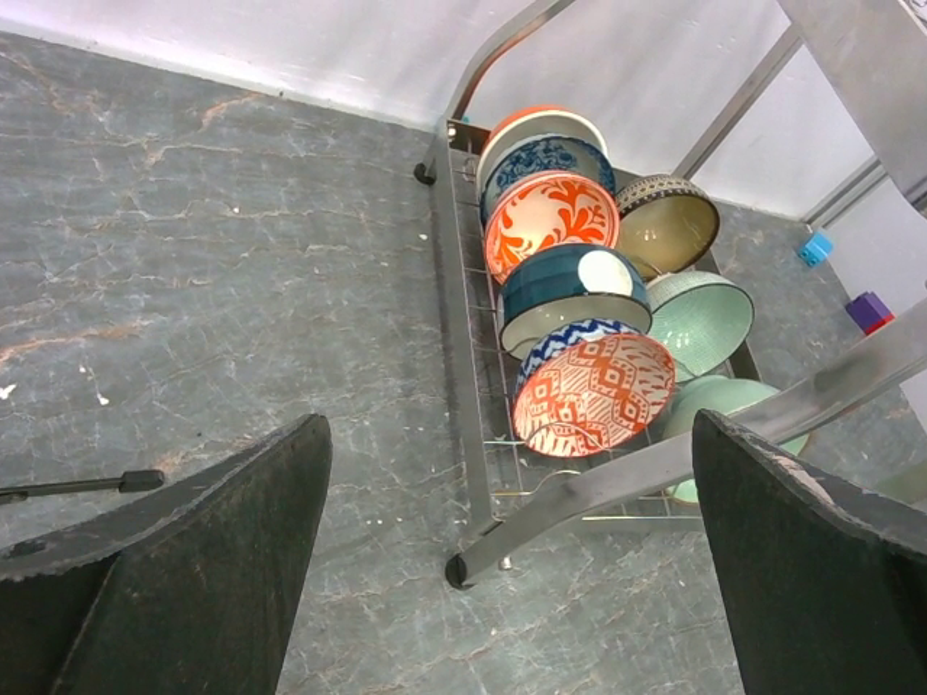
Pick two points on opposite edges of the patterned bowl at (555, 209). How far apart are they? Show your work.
True span ≈ 10.7 cm
Edges: (485, 240), (611, 196)
Span in pixels = sqrt((611 - 485)^2 + (240 - 196)^2) = 133 px
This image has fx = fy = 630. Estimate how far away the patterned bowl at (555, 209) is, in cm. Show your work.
Distance from the camera = focal length * true span / span in pixels = 630 * 10.7 / 133 = 50.7 cm
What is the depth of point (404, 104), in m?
0.653
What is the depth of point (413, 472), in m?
0.444
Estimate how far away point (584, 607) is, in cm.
44.6
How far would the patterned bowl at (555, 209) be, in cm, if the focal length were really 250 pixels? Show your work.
Distance from the camera = focal length * true span / span in pixels = 250 * 10.7 / 133 = 20.1 cm
